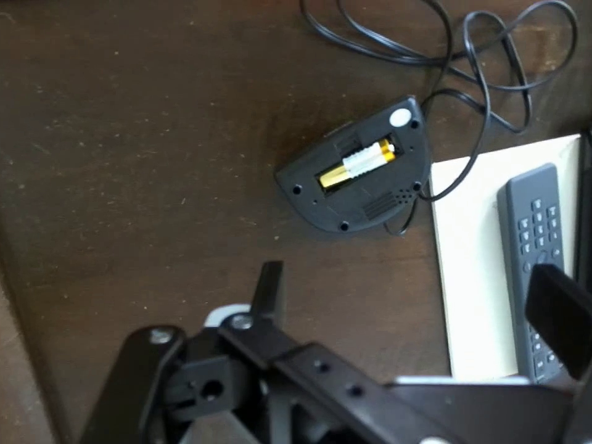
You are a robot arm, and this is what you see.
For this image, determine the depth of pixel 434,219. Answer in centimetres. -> Approximately 33.6 cm.
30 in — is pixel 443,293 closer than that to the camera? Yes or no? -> yes
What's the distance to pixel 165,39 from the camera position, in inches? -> 11.7 in or so.
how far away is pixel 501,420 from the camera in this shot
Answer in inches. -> Estimated at 3.3 in.
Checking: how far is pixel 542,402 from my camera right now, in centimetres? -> Approximately 8.7 cm.
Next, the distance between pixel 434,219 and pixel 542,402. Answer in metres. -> ~0.258 m
